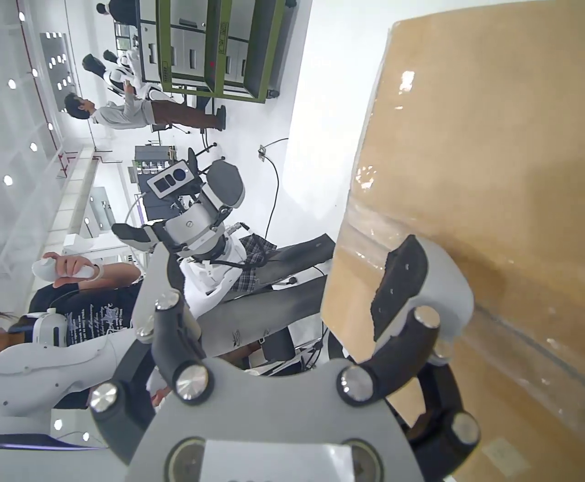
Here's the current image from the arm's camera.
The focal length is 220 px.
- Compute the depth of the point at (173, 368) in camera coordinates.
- About 6.4 centimeters
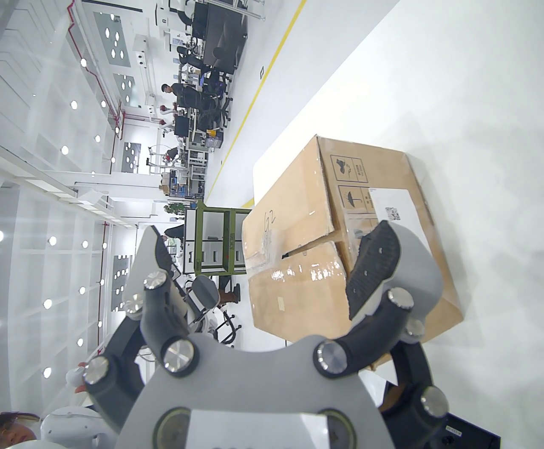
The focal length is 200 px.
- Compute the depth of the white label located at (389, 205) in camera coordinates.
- About 23.7 centimeters
